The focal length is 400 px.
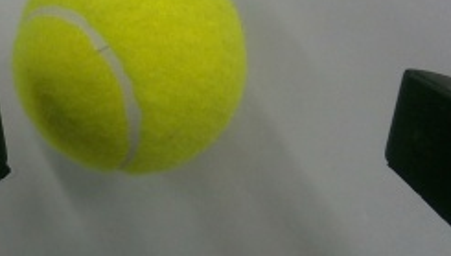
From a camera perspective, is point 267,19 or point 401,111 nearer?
point 401,111

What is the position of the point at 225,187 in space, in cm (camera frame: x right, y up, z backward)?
(-0.1, -2.1, -15.0)

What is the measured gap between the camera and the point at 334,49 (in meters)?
0.162

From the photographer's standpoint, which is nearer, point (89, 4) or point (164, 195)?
point (89, 4)

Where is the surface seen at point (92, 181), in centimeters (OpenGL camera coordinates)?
(-4.9, -2.0, -14.4)

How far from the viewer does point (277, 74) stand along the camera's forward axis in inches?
6.22

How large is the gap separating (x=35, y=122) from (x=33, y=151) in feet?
0.214

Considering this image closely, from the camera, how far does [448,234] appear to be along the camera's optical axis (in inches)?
6.28

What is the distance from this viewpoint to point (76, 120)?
91 millimetres

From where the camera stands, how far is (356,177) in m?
0.157

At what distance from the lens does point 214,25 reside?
0.314 ft

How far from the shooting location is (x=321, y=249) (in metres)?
0.153

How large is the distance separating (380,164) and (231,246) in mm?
63

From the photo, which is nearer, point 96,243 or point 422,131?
point 422,131

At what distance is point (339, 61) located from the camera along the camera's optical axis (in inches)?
6.37

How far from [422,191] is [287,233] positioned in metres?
0.067

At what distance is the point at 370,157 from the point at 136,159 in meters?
0.096
